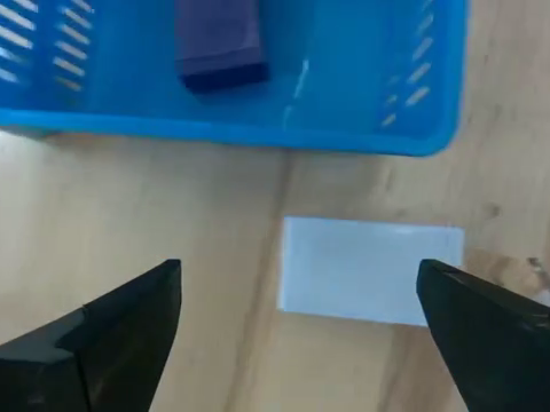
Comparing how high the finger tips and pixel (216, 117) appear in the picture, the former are lower.
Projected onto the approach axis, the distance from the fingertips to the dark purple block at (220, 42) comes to 0.059 metres.
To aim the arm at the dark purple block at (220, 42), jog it 0.029 metres to the left and 0.067 metres up.
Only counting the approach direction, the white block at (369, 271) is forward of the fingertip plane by 0.027 metres.
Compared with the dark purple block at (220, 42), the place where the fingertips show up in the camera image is lower.
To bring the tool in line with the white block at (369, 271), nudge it right.
